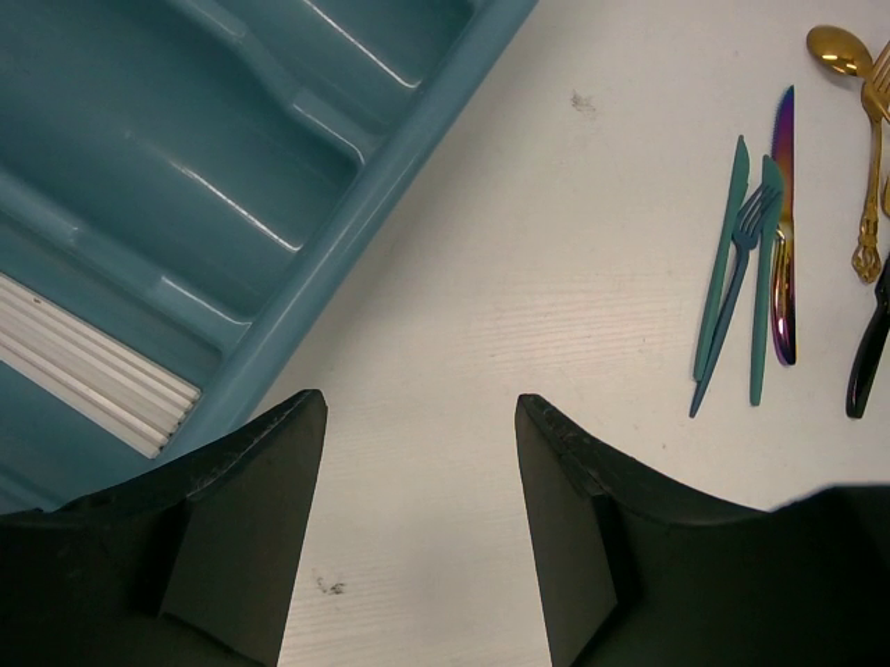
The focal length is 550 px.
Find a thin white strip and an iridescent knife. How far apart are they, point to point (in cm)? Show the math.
Thin white strip: at (106, 381), depth ≈ 28.9 cm
Iridescent knife: at (783, 135), depth ≈ 40.9 cm
Difference in the image plane ≈ 47.6 cm
Depth difference = 40.9 - 28.9 = 12.0 cm
Distance = √(difference in the image plane² + depth difference²) = √(47.6² + 12.0²) = 49.1 cm
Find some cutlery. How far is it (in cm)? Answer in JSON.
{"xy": [740, 166], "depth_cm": 39.9}
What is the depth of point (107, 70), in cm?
29.4
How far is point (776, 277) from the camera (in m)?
0.396
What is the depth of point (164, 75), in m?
0.293
